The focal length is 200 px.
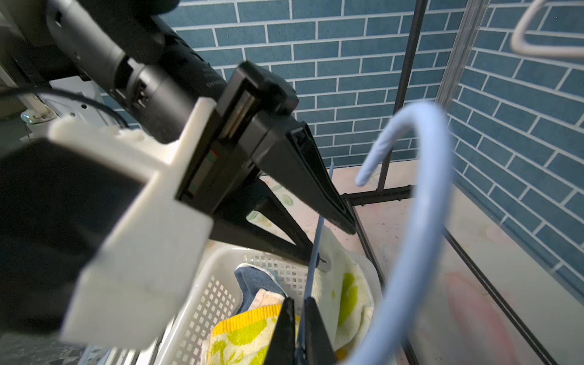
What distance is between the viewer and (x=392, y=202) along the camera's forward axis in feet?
1.859

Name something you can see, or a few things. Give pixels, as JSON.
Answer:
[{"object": "pale blue hanger", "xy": [419, 196]}]

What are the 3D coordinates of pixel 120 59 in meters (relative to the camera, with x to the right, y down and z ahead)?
(-0.090, -0.062, 0.105)

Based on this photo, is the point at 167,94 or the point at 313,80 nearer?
the point at 167,94

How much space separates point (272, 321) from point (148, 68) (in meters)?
0.282

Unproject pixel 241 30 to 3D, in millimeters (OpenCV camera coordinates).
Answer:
(-130, -362, 502)

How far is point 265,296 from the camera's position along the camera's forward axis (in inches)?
12.64

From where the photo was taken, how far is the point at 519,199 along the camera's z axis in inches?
18.68

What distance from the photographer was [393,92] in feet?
2.081

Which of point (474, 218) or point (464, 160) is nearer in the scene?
point (474, 218)

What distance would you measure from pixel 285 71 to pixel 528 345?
0.705 metres

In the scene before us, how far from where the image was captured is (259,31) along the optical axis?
50.6 cm

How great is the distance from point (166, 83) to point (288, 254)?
0.385ft

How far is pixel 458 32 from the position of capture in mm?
544

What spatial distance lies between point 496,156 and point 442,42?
31.7 centimetres

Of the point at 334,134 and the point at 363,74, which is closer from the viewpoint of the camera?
the point at 363,74

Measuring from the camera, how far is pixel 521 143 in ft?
1.505

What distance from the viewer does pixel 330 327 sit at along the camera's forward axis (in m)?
0.130
